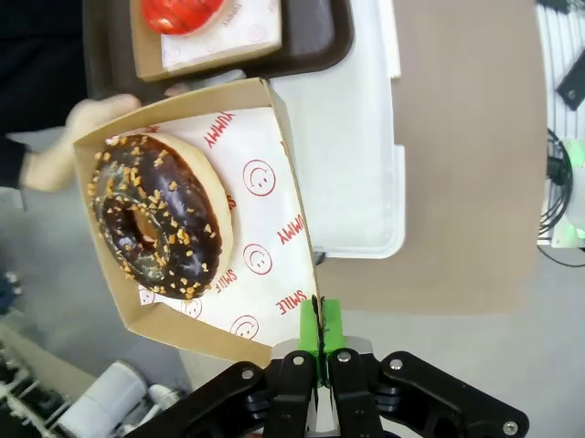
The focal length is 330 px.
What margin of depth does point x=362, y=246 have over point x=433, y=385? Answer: approx. 44.8cm
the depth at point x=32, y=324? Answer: approx. 306.0cm
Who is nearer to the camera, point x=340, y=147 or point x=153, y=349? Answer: point x=340, y=147
